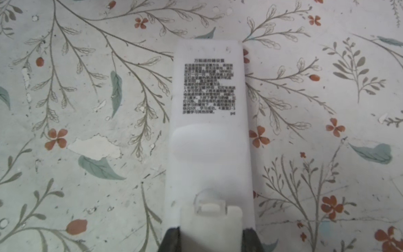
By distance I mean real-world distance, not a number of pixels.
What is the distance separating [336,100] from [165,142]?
12.6cm

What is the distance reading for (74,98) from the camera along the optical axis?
6.48 inches

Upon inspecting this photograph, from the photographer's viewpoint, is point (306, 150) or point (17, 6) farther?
point (17, 6)

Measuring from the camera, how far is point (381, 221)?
0.446 feet

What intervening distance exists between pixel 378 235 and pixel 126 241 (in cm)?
14.5

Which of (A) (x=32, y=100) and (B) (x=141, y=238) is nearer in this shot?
(B) (x=141, y=238)

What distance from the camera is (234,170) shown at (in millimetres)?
126

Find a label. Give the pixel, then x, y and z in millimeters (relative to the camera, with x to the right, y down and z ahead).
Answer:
(208, 86), at (5, -24, 146)

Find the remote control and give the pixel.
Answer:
[211,153]

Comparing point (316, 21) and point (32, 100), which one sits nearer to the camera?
point (32, 100)

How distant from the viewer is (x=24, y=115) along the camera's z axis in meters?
0.16

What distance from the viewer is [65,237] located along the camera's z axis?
13.5cm

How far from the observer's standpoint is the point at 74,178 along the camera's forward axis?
0.15 m

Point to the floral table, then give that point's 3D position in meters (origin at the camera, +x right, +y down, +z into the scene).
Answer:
(384, 161), at (0.121, 0.021, 0.148)

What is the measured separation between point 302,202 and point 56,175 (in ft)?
0.49

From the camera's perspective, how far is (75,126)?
15.7cm

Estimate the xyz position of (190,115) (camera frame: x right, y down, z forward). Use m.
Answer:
(-0.007, -0.006, 0.139)

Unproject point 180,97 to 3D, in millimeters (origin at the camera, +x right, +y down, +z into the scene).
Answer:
(-13, -17, 144)

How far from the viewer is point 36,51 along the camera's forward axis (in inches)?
7.03

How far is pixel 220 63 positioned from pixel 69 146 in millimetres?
111
